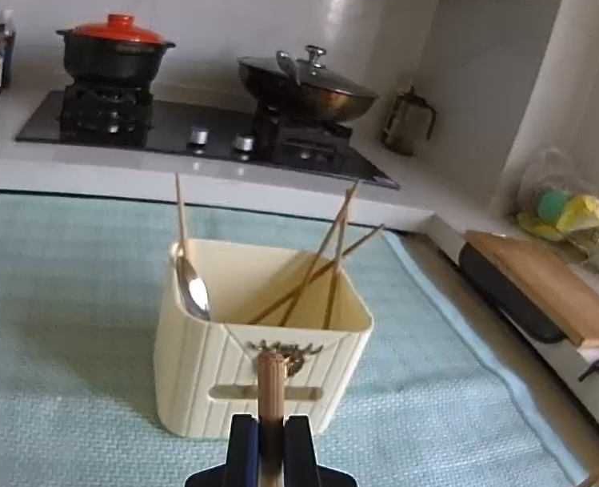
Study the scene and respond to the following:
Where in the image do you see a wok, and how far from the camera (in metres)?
(310,86), 0.957 metres

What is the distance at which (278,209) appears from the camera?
33.68 inches

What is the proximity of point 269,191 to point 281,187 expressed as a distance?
21 millimetres

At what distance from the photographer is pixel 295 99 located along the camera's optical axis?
0.988 metres

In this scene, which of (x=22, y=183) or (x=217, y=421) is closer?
(x=217, y=421)

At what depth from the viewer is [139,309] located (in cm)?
53.4

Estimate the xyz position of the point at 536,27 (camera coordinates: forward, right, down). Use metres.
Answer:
(1.000, 0.562, -0.524)

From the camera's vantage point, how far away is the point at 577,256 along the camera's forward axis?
1010 mm

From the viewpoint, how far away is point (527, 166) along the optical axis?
1.093 metres

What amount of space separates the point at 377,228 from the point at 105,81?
60.9cm

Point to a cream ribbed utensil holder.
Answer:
[262,351]

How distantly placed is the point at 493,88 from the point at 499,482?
983mm

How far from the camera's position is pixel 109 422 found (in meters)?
0.379

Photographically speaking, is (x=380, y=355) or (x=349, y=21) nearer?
(x=380, y=355)

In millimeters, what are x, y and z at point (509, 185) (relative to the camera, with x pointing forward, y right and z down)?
(1112, 503, -149)

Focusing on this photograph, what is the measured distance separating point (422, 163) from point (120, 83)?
83.8 centimetres

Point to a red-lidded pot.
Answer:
(114, 54)

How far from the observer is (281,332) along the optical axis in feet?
1.178

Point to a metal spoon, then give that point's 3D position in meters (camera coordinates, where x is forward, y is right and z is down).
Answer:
(194, 291), at (0.390, -0.084, 0.038)

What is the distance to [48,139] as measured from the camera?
763 millimetres

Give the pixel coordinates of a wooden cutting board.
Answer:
(550, 295)
